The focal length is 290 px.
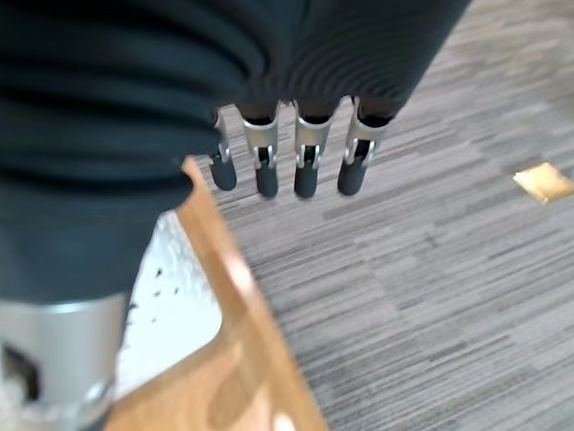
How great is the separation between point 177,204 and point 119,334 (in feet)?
0.125

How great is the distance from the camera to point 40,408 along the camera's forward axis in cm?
6.1

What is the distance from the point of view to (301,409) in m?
0.162

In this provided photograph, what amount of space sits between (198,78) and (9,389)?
76 mm

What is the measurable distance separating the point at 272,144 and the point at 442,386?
2.210 feet

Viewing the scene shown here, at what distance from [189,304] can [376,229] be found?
73.2 centimetres

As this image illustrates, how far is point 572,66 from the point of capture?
1.202m

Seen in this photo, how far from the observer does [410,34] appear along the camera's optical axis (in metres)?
0.065

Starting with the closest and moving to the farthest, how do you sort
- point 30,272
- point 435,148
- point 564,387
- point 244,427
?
point 30,272 < point 244,427 < point 564,387 < point 435,148

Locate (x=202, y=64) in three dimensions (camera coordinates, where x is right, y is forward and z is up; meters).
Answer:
(-0.015, 0.052, 0.026)

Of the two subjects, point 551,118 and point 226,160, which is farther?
point 551,118

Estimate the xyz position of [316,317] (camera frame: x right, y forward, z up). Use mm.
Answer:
(72, 703, -248)

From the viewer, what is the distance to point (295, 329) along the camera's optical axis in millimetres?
688

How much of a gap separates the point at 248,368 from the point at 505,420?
0.661m

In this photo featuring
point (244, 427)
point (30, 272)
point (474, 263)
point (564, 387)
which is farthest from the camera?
point (474, 263)

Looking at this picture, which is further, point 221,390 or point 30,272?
point 221,390

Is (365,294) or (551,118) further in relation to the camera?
(551,118)

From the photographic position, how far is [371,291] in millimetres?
733

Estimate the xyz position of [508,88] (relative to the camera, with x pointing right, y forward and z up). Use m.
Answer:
(0.814, 1.148, 0.468)

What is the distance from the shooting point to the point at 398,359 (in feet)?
2.088

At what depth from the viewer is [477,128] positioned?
1040 millimetres

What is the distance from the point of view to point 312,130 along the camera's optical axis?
0.480 ft

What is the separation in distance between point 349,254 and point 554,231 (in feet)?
1.755
